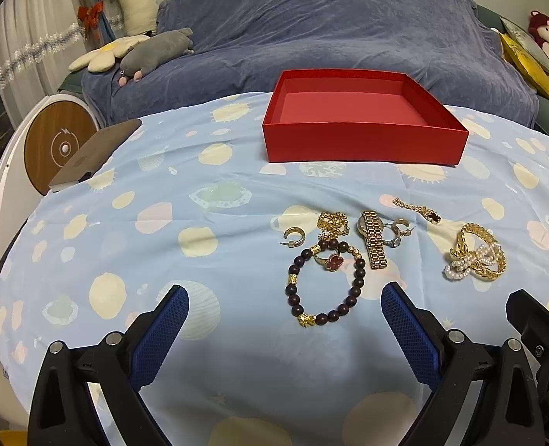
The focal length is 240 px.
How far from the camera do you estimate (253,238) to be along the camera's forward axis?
20.2cm

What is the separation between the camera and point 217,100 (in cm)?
42.2

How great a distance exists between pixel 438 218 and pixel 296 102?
0.305 m

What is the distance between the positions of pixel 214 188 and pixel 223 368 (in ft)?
0.578

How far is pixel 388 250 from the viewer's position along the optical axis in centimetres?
17.8

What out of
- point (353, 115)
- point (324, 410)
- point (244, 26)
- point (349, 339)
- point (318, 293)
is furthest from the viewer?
point (244, 26)

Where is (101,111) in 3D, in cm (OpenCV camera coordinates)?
(-87.2, -55.0, 87.4)

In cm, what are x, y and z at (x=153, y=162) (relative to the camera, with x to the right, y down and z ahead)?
(-17.4, -8.6, 30.7)

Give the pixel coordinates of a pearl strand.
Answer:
(459, 264)

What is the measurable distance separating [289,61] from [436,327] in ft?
2.922

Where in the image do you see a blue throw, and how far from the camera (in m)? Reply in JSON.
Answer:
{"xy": [324, 30], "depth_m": 0.860}

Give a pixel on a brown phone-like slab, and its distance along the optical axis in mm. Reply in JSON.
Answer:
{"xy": [94, 158], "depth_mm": 348}

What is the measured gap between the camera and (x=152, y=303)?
17.1cm

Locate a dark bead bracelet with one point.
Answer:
(296, 290)

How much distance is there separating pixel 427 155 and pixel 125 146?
48.8 centimetres

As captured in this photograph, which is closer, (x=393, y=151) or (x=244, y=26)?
(x=393, y=151)

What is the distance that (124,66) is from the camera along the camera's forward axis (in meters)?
0.820

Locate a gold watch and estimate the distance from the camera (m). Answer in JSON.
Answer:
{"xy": [374, 239], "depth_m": 0.178}

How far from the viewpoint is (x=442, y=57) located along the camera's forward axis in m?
0.663

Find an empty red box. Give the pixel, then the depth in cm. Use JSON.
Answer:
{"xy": [362, 146], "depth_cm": 23.8}

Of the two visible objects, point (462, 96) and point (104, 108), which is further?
point (104, 108)

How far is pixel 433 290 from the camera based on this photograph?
0.148m

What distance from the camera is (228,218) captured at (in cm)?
21.8
